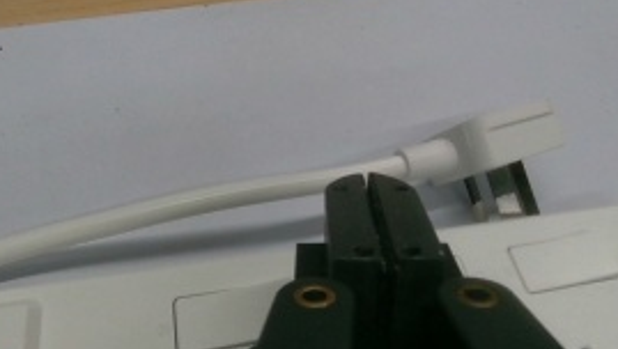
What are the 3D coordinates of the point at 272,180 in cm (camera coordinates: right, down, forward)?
(-1.0, 0.2, 14.1)

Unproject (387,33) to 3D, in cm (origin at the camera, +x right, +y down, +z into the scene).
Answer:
(3.5, -6.4, 22.7)

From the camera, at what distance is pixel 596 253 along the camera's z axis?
136 mm

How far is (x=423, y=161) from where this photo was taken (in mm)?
152

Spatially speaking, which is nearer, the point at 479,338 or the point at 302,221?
the point at 479,338

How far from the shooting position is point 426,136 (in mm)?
192

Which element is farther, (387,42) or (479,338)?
(387,42)

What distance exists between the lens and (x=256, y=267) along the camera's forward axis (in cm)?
12.3

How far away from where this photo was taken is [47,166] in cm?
16.5

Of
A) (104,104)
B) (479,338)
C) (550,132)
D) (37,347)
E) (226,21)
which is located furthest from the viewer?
(226,21)

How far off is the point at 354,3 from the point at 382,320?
0.19 m

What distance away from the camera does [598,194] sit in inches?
7.25

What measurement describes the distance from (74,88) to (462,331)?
0.17 m

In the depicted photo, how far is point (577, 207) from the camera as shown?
0.18 meters

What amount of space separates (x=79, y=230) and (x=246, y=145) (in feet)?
0.21

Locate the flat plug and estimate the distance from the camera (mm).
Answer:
(504,136), 148 mm

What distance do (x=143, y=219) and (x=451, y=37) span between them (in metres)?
0.16

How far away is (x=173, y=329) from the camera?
0.11m
